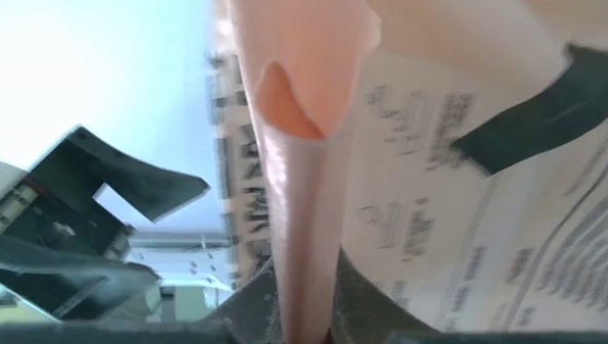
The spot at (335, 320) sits 0.08 metres from the camera.
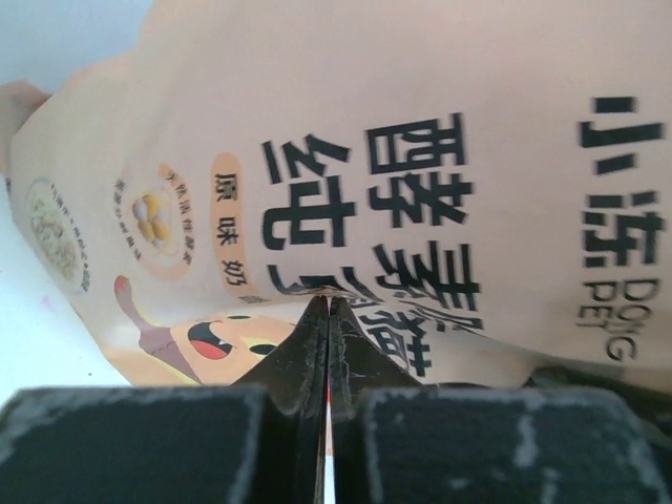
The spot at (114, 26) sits 0.29 metres from the camera.
